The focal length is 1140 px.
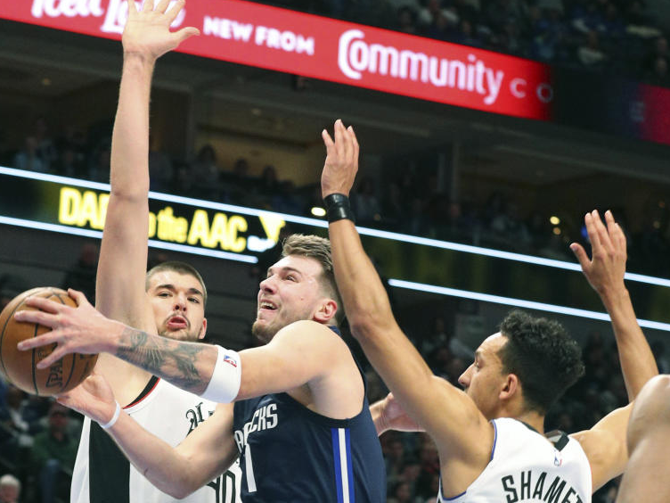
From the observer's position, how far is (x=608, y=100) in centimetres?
1596

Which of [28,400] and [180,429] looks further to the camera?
[28,400]

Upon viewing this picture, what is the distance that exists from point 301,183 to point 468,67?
24.3 ft

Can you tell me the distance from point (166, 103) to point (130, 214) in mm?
16062

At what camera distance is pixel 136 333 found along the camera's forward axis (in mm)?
2877

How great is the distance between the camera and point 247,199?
14.7 meters

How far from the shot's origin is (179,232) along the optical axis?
46.5ft

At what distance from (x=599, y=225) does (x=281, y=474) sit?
52.4 inches

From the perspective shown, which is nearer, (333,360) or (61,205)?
(333,360)

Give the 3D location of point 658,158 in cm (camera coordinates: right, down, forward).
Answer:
(557, -160, 1981)

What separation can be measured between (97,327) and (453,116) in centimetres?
1558

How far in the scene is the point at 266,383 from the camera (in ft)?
10.0

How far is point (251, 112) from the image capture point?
2019 centimetres

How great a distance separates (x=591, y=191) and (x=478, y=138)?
11.9 ft

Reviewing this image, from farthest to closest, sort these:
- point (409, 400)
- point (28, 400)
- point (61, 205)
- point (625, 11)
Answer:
point (625, 11) → point (61, 205) → point (28, 400) → point (409, 400)

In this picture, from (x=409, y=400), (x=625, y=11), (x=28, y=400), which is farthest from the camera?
(x=625, y=11)

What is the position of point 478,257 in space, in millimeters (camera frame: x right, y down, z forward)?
(2011, 81, 16028)

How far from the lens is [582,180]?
2306cm

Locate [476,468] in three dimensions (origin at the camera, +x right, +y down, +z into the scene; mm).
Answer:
(394, 606, 3201)

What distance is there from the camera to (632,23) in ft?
64.7

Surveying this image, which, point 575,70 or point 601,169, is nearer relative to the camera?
point 575,70

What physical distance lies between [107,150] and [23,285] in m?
2.14

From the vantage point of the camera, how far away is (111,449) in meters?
3.93
